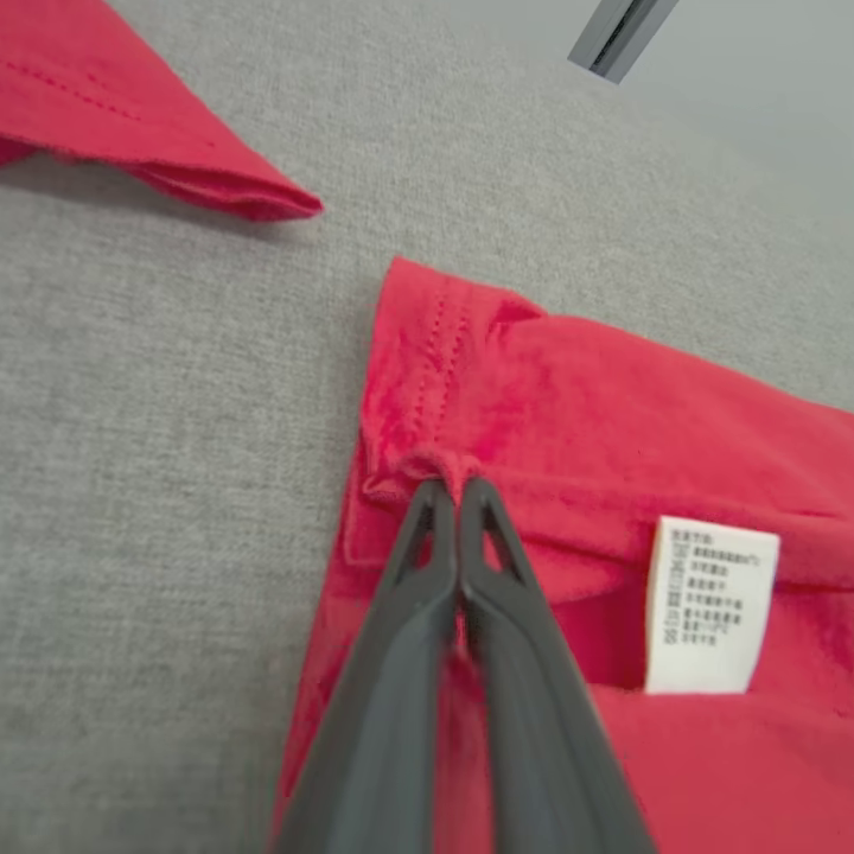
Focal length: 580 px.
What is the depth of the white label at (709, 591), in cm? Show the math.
Actual span: about 3.3 cm
Edges: (696, 693), (719, 526)
Apparent span = sqrt((719 - 696)^2 + (693 - 526)^2) = 169 px
Distance from the camera = focal length * actual span / apparent span = 580 * 3.3 / 169 = 11.3 cm
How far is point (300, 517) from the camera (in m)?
0.108
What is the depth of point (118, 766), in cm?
8.2
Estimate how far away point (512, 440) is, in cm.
12.6
